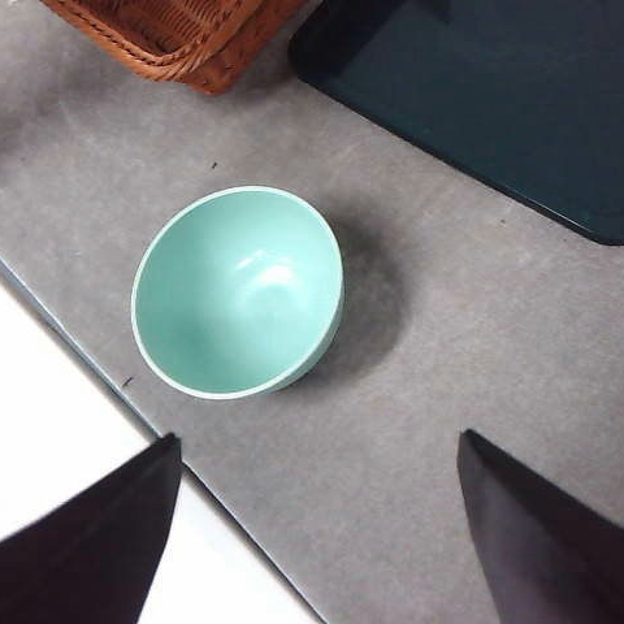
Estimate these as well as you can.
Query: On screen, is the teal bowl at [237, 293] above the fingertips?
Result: yes
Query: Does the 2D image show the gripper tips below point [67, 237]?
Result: yes
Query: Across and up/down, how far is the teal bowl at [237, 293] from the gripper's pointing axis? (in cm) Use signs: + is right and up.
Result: (-5.1, -4.9)
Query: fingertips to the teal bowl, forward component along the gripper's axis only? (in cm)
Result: 23.9
